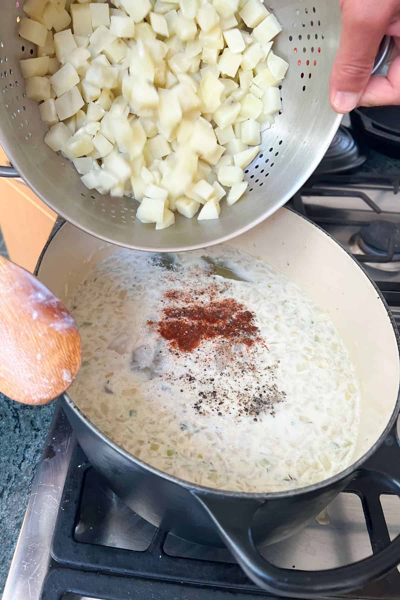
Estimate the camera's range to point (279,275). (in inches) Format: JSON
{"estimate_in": 22.0}
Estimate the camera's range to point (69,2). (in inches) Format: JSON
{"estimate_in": 17.9}
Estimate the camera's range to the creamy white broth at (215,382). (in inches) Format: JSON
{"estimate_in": 19.1}
